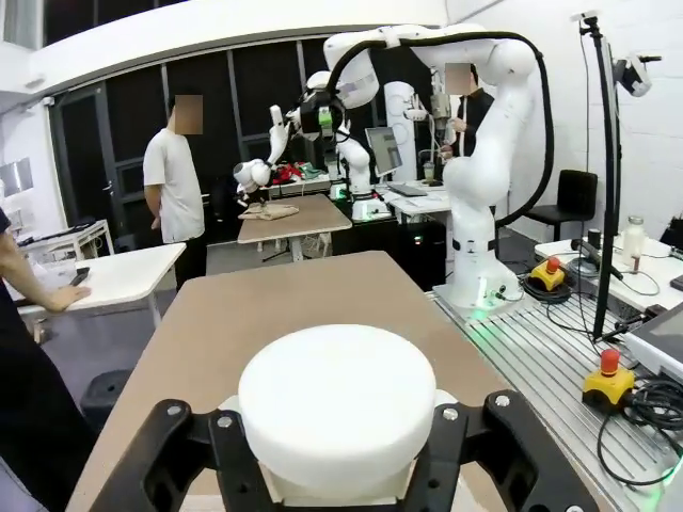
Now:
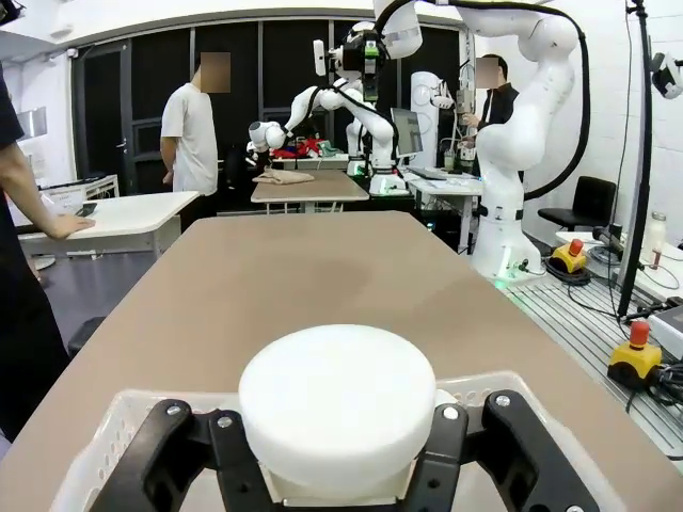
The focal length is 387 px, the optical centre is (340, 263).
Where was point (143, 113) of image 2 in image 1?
[124, 154]
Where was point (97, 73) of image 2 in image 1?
[75, 118]
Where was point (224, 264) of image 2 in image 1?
[214, 336]
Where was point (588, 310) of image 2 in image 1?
[567, 331]
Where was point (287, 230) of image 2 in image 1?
[270, 289]
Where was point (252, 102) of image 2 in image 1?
[230, 133]
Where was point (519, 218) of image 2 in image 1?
[491, 247]
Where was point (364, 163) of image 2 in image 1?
[345, 186]
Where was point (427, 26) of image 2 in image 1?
hidden
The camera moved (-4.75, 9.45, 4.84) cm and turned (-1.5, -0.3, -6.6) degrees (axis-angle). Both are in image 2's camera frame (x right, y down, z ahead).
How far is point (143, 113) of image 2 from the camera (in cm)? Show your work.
Match in image 1: (124, 154)
Lens distortion: too large to triangulate
Depth ≈ 445.1 cm
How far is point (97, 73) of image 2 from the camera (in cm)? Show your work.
Match in image 1: (75, 118)
Lens distortion: too large to triangulate
Depth ≈ 407.8 cm
